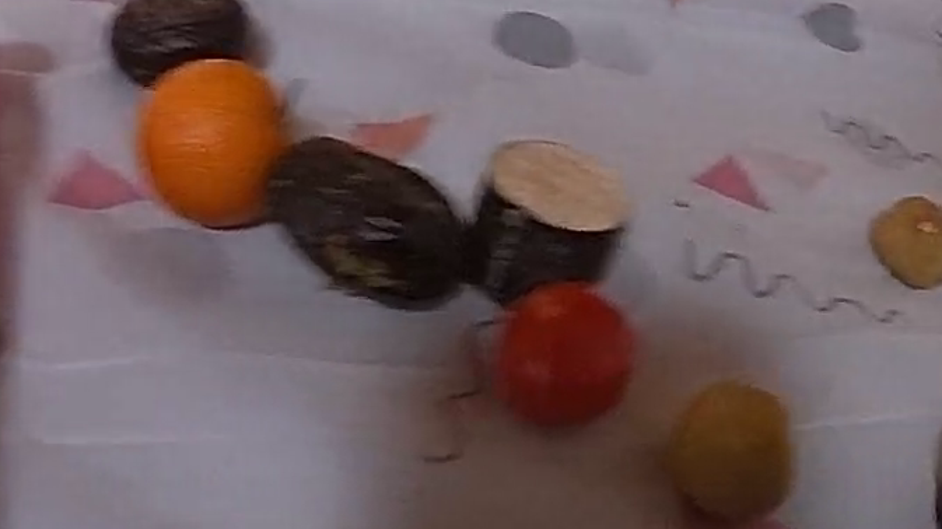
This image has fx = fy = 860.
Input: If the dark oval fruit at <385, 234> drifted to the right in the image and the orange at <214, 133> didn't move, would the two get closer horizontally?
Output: no
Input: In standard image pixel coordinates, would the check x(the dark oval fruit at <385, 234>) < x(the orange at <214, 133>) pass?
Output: no
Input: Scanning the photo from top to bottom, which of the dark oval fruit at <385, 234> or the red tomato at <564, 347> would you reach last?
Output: the red tomato
